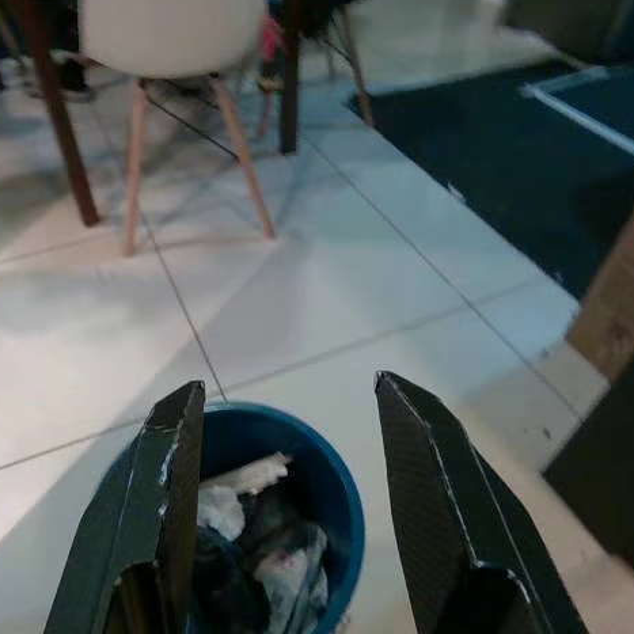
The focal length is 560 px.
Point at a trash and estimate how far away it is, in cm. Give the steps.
Location: (219, 508)
Endpoints: (220, 486), (220, 534)
Apparent size = 534 - 486 = 48 px
Actual size ~ 5.4 cm
Depth = focal length * actual size / apparent size = 560 * 5.4 / 48 = 63.0 cm
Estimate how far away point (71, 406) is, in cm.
96.3
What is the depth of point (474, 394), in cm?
98.1
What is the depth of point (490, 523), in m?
0.069
